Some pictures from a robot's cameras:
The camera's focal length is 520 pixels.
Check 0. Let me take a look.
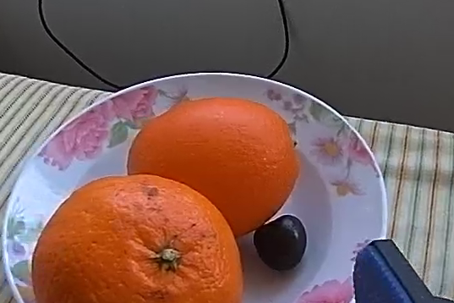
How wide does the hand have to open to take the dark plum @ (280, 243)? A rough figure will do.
about 1 inch
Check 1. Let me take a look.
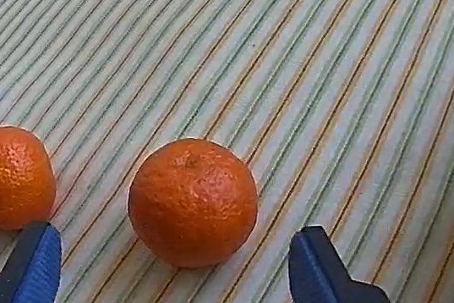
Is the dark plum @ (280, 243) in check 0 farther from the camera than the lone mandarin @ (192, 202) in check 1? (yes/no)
yes
